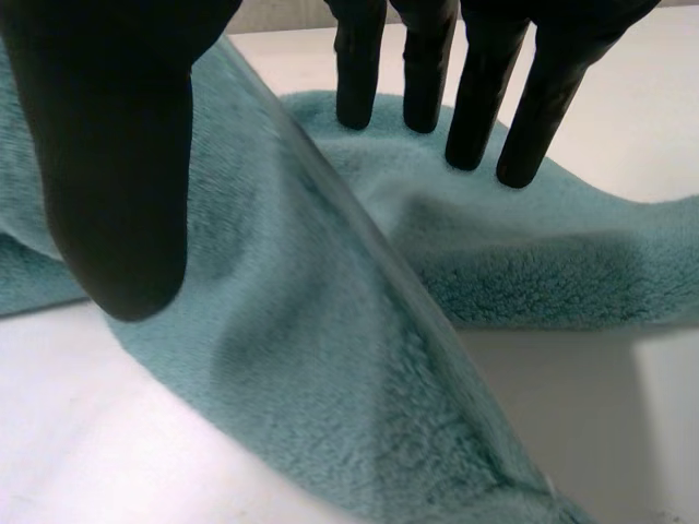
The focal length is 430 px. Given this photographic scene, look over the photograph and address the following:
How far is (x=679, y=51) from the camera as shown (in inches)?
15.56

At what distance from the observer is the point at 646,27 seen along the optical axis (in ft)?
1.53

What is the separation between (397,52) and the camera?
0.55 metres

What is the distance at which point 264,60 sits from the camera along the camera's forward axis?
1.985 ft

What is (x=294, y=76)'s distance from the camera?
53.4 cm

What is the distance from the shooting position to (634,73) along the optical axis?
36.7cm

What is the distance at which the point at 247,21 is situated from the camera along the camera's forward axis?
2.415ft

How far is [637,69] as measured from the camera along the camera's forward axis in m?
0.38

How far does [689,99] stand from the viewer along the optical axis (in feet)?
1.05
